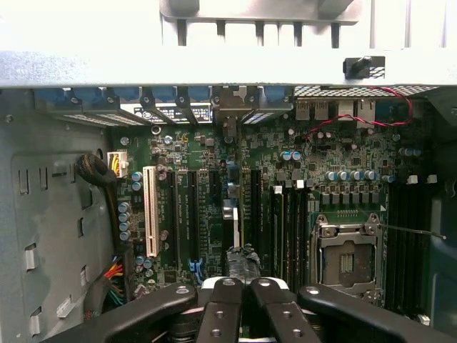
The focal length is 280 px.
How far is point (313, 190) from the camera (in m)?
0.282
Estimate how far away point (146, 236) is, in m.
0.277
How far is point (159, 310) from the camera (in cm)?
8.9
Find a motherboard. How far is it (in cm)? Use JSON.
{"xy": [290, 189], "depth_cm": 26.9}
